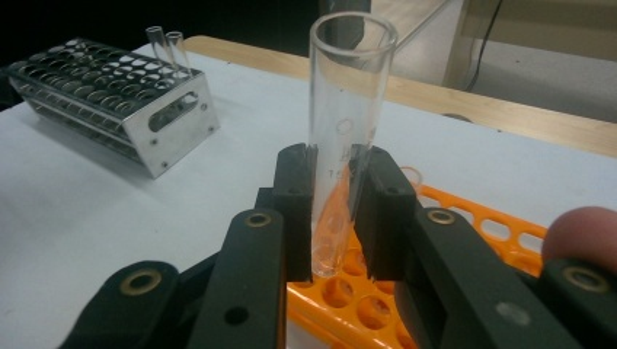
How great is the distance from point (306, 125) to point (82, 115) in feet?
0.791

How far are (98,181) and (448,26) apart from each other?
2598 millimetres

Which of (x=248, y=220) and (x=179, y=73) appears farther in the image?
(x=179, y=73)

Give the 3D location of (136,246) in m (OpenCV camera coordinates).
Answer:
(-0.147, 0.062, 0.270)

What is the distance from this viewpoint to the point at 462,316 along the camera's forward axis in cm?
5.2

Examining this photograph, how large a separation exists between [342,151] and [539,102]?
1.887m

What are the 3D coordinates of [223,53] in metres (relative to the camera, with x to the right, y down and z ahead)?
(-0.158, -0.226, 0.589)

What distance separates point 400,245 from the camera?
80 mm

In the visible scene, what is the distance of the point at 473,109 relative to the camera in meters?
0.412

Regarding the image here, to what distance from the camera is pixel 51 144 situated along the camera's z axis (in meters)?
0.381

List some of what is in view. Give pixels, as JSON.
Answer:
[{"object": "clear glass test tube", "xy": [347, 137]}, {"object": "orange plastic rack", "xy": [479, 226]}]

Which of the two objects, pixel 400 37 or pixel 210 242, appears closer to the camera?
pixel 210 242

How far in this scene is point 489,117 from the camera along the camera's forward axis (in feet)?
1.304

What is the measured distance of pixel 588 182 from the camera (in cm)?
28.7

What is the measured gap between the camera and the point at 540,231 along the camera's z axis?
20.2 cm

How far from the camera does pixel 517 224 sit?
204 millimetres

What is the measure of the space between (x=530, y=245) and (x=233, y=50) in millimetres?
561

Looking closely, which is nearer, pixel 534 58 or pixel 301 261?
pixel 301 261
